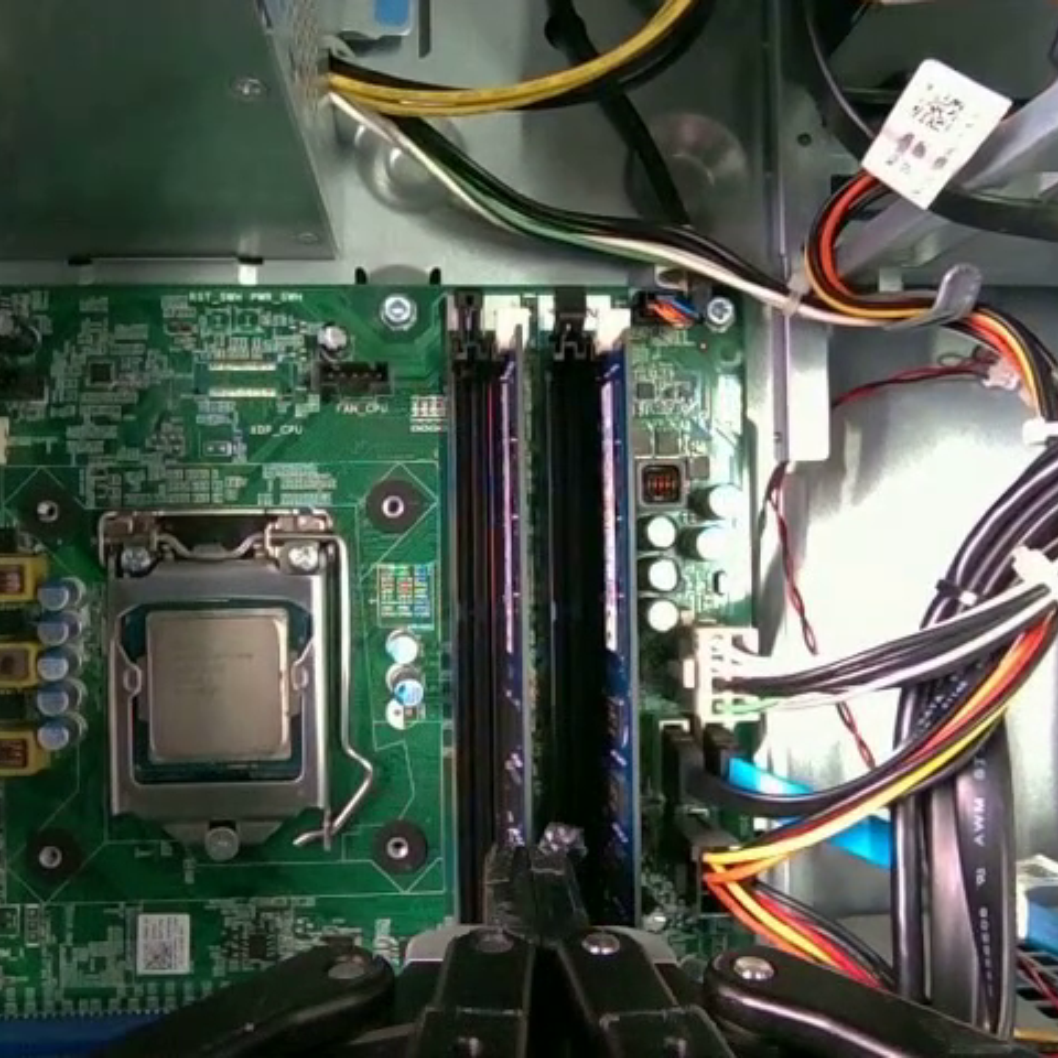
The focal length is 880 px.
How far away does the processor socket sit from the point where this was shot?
The range from the camera to the processor socket is 0.186 meters.

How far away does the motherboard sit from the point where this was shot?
The range from the camera to the motherboard is 0.193 meters.

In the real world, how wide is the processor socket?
The span of the processor socket from edge to edge is 0.031 meters.

